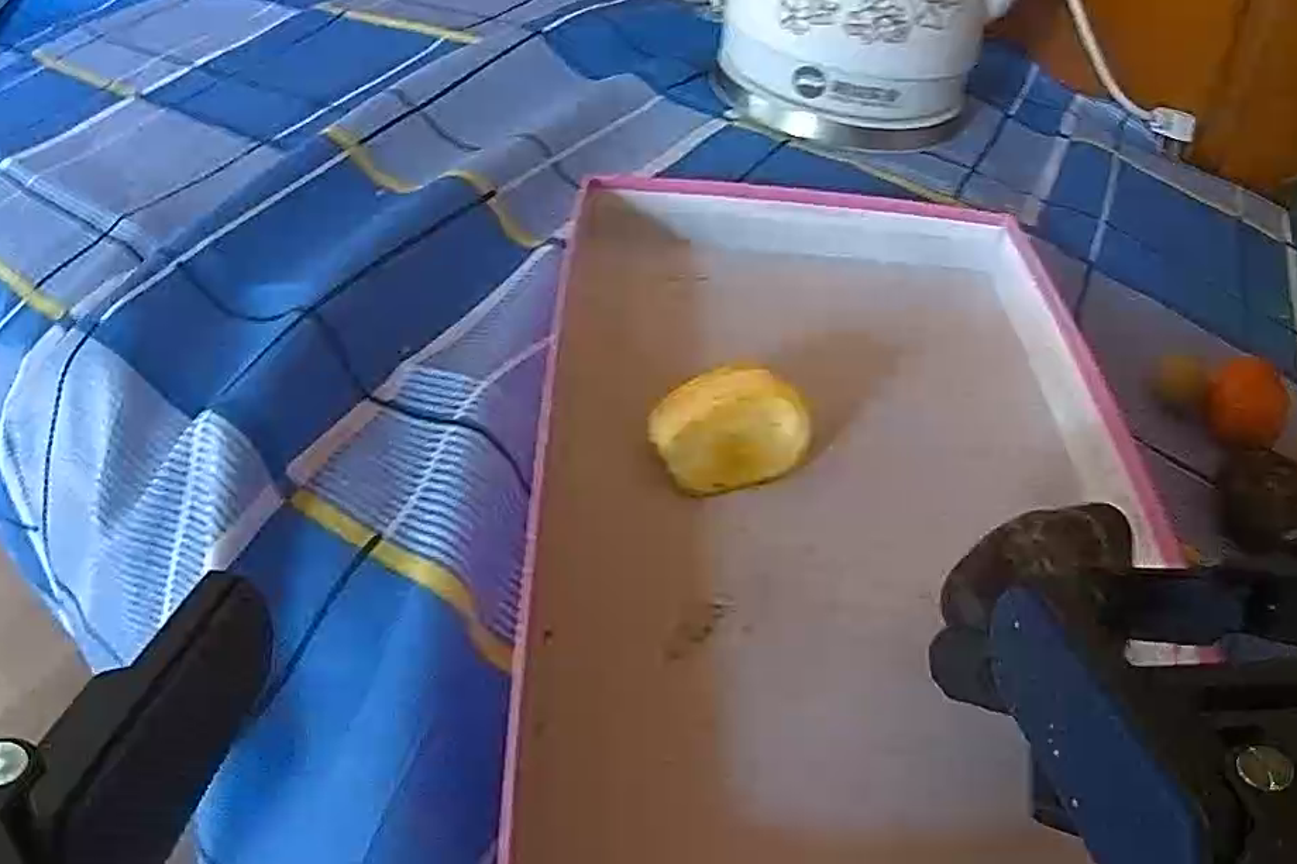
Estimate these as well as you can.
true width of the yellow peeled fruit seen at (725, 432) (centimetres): 4.7
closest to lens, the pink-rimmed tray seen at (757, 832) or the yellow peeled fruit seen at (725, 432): pink-rimmed tray
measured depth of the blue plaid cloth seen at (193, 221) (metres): 0.342
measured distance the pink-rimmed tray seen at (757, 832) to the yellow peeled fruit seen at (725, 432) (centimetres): 11.9
